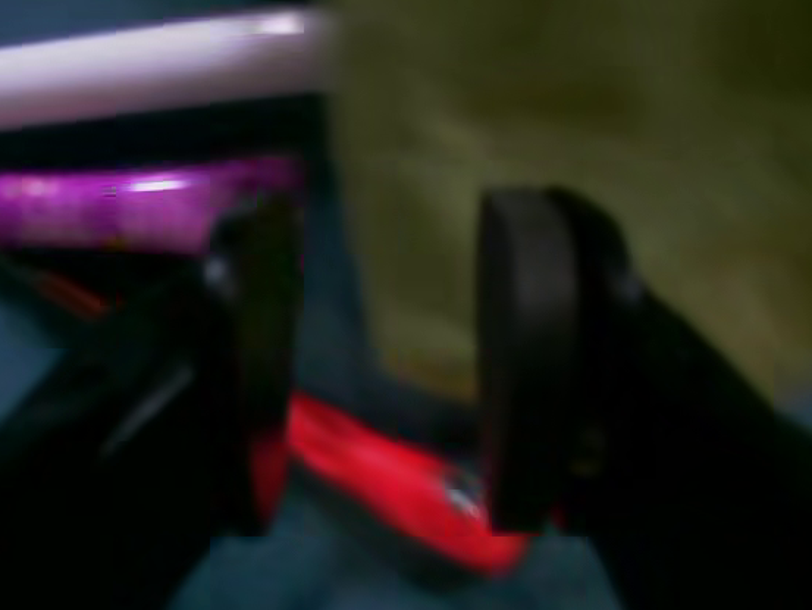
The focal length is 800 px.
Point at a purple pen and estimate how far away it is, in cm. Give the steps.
Position in the image: (104, 205)
Edge pixels: (100, 171), (105, 250)
Apparent size = √((105 − 100)² + (250 − 171)²) = 79 px
True size ≈ 1.7 cm
Distance = focal length × true size / apparent size = 800 × 1.7 / 79 = 17.2 cm
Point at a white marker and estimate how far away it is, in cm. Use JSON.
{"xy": [118, 72], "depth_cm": 16.6}
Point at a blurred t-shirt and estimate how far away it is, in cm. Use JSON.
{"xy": [778, 6], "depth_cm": 12.8}
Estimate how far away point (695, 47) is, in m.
0.132
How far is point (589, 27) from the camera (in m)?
0.131
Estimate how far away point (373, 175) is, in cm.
14.8
